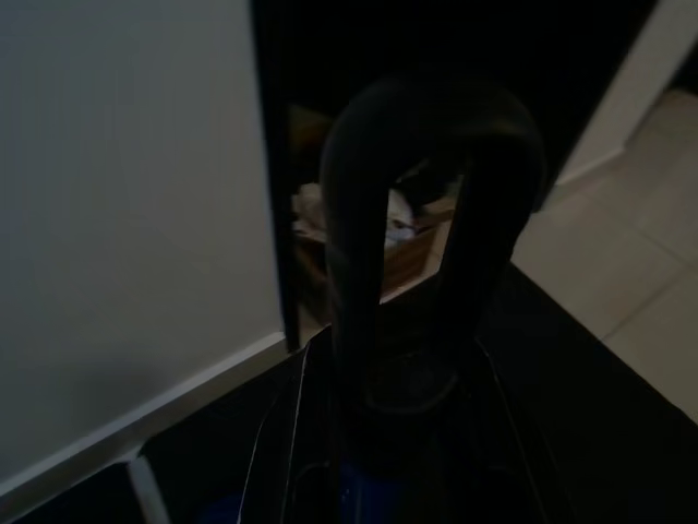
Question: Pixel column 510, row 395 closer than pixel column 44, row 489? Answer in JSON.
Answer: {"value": true}

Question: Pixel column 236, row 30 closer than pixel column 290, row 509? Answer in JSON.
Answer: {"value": false}

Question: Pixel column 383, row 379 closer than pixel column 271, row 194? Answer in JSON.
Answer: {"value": true}

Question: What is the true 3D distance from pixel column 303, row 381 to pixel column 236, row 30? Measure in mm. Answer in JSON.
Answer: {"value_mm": 419}

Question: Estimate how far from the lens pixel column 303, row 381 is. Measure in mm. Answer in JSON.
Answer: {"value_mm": 75}

